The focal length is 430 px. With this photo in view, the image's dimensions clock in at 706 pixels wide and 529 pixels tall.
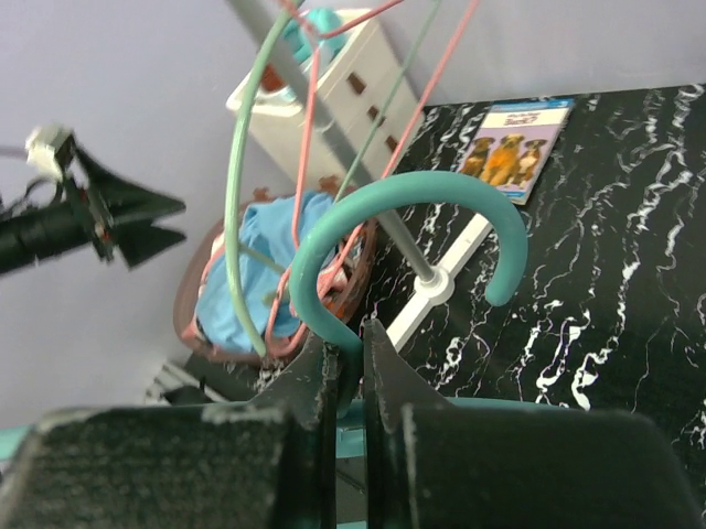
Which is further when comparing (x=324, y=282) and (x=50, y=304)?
(x=50, y=304)

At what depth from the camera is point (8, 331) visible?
72.3cm

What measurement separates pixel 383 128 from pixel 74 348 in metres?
0.724

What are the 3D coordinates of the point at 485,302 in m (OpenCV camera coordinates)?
(0.189, 0.049, 0.635)

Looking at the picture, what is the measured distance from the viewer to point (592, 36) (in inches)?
26.17

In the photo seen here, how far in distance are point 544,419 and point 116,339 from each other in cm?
96.9

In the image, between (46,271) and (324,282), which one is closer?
(324,282)

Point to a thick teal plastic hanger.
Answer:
[425, 184]

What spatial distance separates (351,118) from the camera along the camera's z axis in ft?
2.563

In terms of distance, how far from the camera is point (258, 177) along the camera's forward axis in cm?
102.0

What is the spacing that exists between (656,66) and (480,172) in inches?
11.86

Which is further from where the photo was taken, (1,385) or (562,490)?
(1,385)

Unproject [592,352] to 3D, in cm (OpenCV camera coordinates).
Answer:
(28.9, 10.2, 52.6)

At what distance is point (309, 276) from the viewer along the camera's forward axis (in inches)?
3.86

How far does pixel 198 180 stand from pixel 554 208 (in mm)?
696

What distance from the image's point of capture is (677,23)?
23.54 inches

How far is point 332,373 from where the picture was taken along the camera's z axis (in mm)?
95

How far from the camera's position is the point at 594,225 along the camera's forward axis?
614 mm
